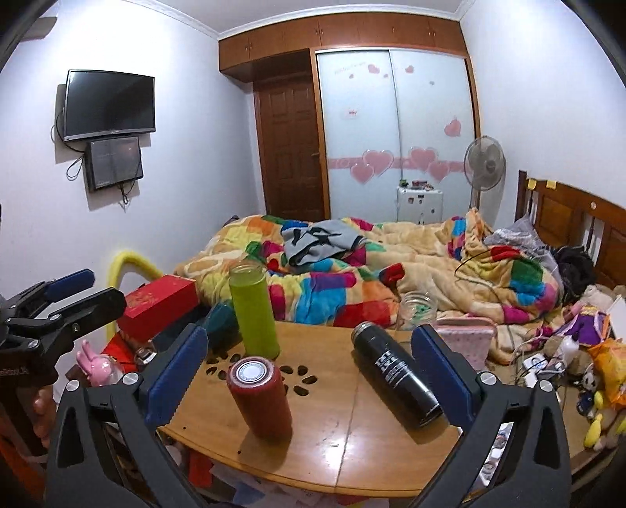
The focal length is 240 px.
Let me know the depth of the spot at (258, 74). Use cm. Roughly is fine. 227
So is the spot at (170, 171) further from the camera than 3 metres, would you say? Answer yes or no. no
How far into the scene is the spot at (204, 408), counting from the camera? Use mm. 311
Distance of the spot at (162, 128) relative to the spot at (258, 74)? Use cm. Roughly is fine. 161
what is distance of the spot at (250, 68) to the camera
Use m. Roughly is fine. 2.03
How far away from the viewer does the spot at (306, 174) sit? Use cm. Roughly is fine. 288
